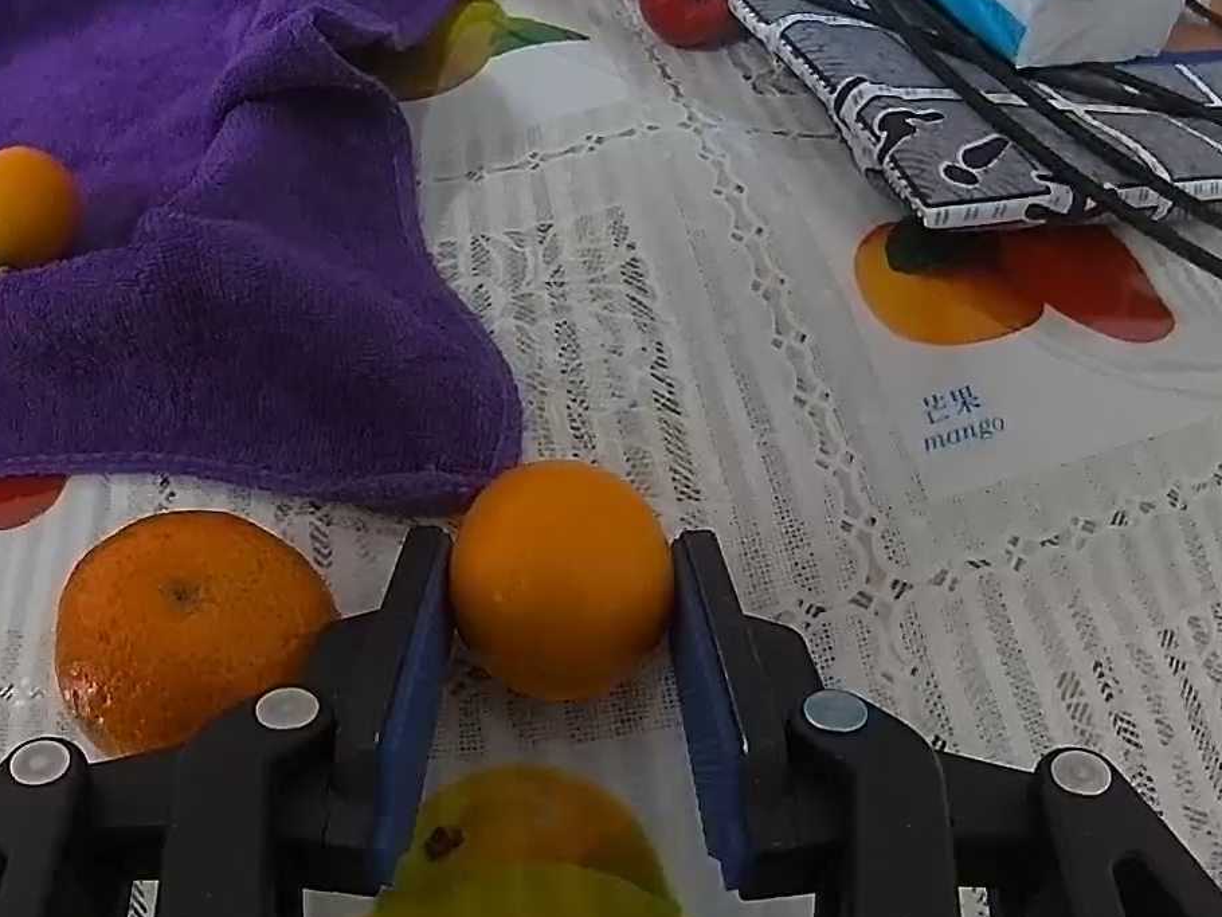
- Estimate the small orange @ (563, 560)'s real width, not how big it looks in the image. Roughly is fine. Tell me briefly.
- Maybe 29 mm.
- Would you say the towel or the small orange @ (563, 560) is farther from the camera? Tell me briefly.
- It's the towel.
